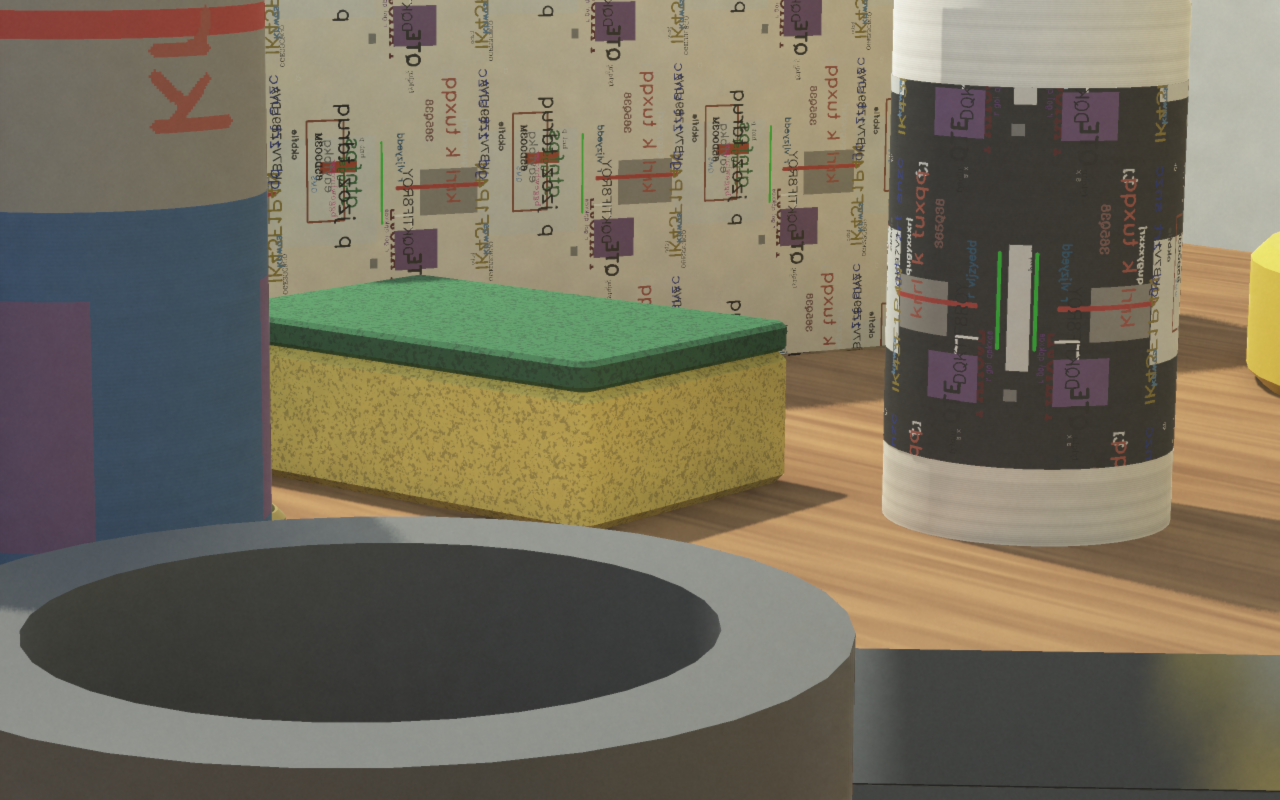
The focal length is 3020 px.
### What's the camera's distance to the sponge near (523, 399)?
about 58.5 cm

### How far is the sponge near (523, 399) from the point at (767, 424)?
about 6.3 cm

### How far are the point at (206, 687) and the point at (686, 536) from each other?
about 22.9 cm

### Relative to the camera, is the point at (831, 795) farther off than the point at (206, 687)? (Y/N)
N

